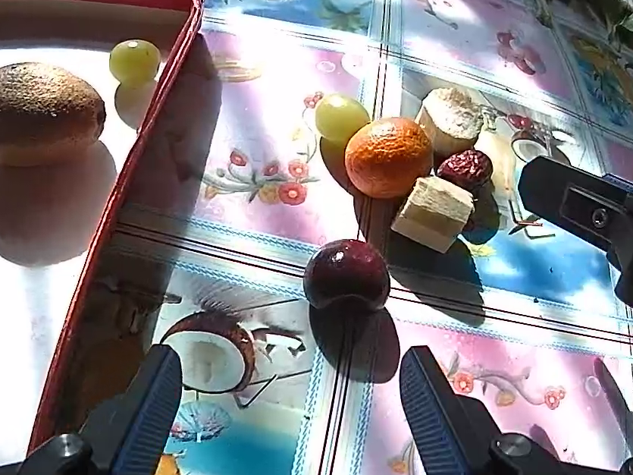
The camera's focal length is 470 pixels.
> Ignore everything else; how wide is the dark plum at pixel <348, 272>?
Best guess: 2.9 centimetres.
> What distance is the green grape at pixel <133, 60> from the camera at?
Maybe 20.3 centimetres.
